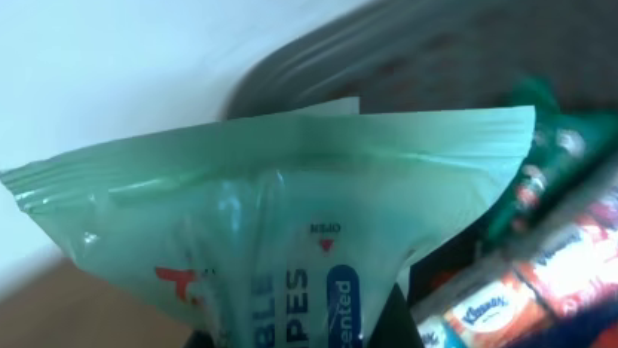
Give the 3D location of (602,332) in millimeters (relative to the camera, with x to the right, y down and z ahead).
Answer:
(187, 101, 339)

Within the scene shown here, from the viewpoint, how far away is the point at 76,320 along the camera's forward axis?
0.58 m

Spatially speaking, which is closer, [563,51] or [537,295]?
[537,295]

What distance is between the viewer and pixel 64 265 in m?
0.62

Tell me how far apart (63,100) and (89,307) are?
269 millimetres

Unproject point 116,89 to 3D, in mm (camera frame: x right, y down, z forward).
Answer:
(-203, -88, 486)

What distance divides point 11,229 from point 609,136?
0.62m

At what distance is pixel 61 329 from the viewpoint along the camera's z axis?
0.58 m

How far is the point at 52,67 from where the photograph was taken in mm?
435

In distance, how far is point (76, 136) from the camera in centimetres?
50.3

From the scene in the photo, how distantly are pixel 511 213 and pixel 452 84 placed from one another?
105 mm

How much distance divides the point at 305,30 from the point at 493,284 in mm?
344

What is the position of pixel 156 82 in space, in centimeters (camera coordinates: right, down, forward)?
(-16.5, -9.9, 50.2)

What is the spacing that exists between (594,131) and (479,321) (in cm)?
16.5

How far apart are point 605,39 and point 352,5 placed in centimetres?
25.2

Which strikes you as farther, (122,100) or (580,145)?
(122,100)

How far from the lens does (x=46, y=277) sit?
2.035ft

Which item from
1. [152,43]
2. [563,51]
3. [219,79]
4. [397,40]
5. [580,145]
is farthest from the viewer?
[219,79]

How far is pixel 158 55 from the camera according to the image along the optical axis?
0.48 meters

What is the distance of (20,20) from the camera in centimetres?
39.3

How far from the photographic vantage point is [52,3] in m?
0.40

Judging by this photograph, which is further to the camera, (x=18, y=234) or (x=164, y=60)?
(x=18, y=234)

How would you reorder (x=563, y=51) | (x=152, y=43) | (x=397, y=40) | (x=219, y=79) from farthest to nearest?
(x=219, y=79)
(x=152, y=43)
(x=563, y=51)
(x=397, y=40)
